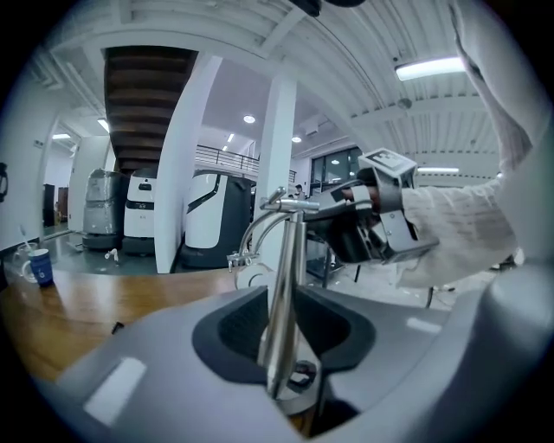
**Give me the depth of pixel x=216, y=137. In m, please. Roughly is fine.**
Its depth is about 4.67 metres.

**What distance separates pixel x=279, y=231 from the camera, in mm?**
Its depth is about 1092 millimetres.

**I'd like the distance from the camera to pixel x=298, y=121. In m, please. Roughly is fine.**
About 4.32 metres.

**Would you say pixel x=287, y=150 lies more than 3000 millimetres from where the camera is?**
No

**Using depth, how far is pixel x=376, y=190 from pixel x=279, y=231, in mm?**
Best guess: 975 millimetres.

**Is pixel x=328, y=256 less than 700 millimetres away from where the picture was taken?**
No

